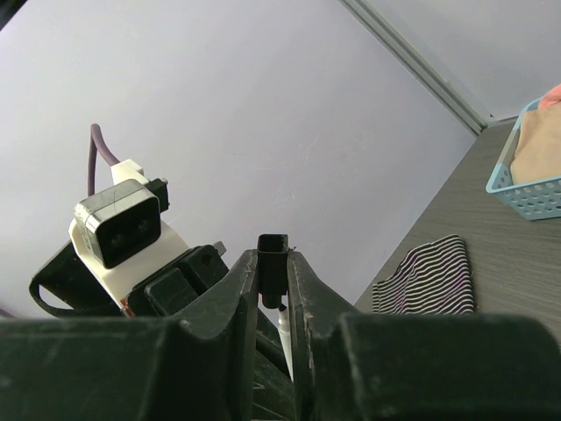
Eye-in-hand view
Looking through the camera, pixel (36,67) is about 682 millimeters away.
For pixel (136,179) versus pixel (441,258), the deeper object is pixel (441,258).
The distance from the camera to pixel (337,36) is 794 millimeters.
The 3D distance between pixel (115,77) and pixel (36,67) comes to 148 millimeters.
